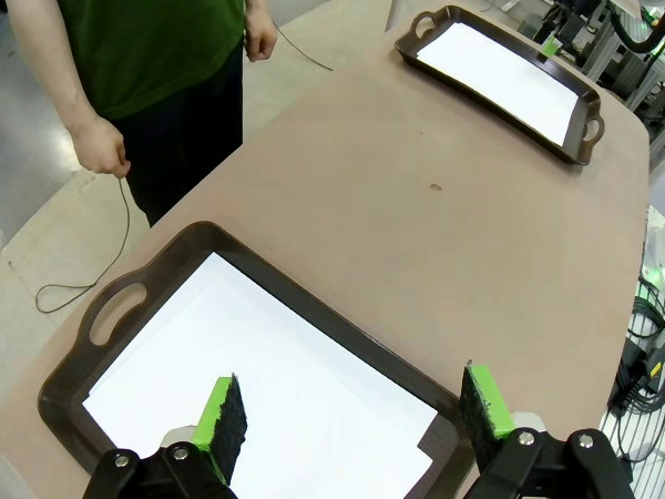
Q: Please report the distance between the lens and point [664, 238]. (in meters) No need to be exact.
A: 0.67 m or so.
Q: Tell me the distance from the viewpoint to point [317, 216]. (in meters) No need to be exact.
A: It's about 0.48 m away.
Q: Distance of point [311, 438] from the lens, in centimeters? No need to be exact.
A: That's 36 cm.
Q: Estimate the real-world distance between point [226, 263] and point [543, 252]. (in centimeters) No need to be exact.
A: About 41 cm, straight-line.
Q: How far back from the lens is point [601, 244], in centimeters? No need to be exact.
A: Around 53 cm.
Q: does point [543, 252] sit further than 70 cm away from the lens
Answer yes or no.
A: No.
